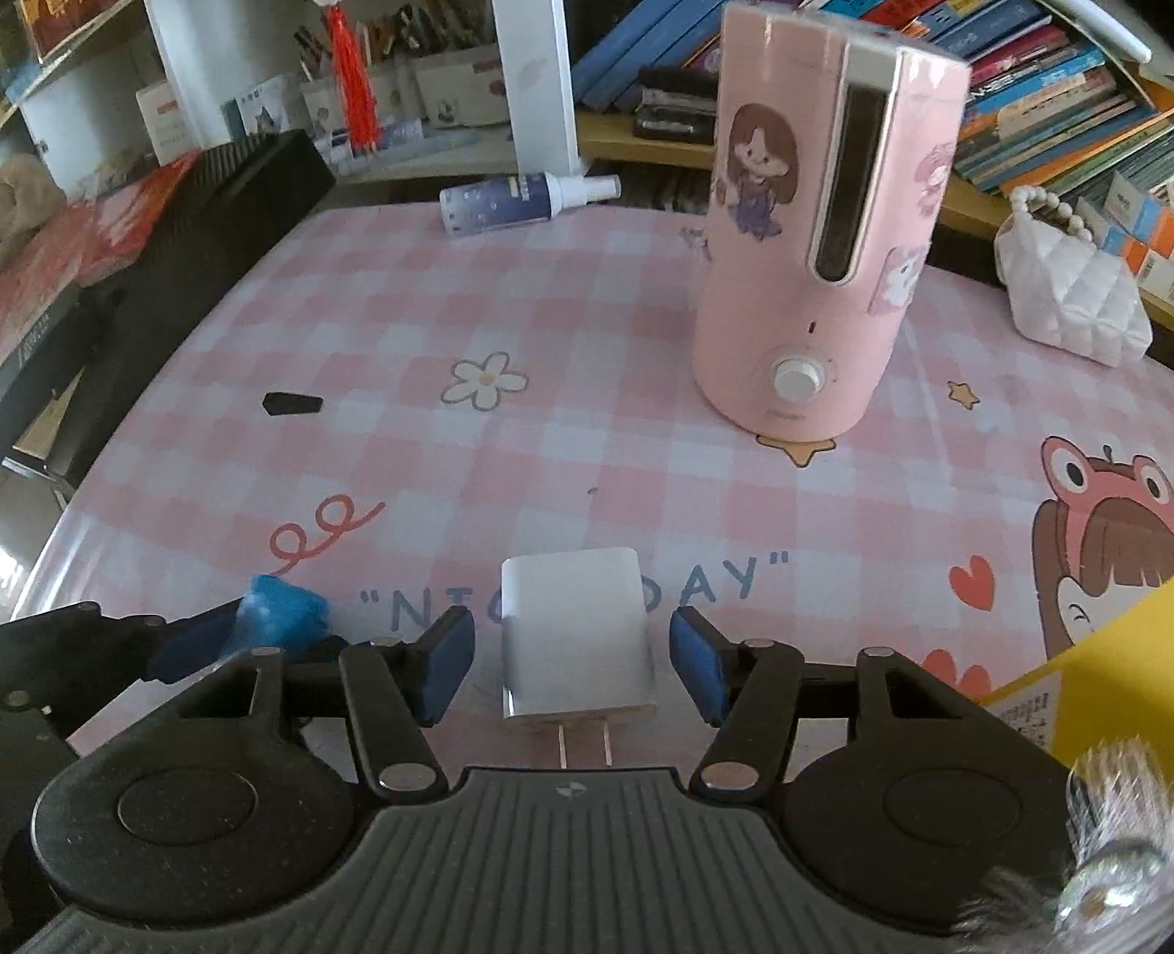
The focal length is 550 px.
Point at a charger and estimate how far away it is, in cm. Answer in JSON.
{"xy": [571, 630], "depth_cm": 15.6}
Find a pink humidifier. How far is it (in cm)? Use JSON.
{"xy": [808, 221], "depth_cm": 13.8}
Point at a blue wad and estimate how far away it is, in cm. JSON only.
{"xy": [281, 620], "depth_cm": 15.0}
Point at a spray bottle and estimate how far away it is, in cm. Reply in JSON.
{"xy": [514, 201], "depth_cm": 31.8}
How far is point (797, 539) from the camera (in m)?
0.195
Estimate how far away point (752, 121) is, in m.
0.130
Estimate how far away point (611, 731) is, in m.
0.161
